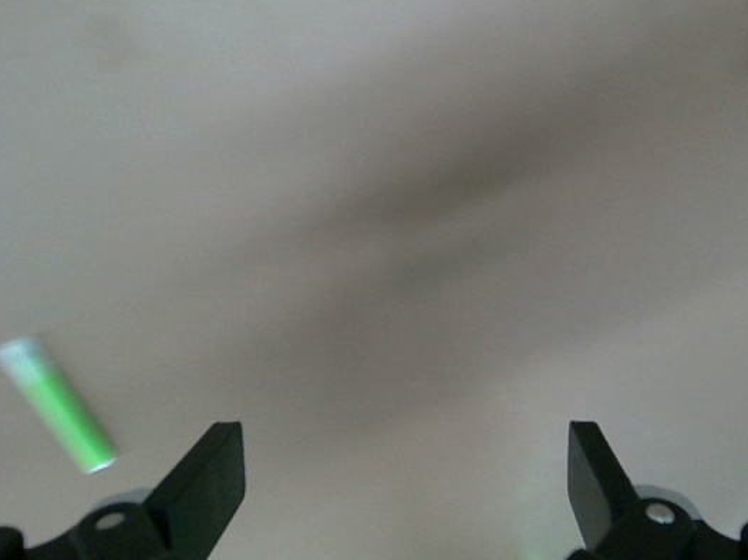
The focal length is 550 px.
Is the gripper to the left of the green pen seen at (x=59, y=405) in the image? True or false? false
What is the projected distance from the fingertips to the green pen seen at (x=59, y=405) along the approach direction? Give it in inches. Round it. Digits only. 11
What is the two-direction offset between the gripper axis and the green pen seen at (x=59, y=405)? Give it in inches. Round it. left 12, then down 4
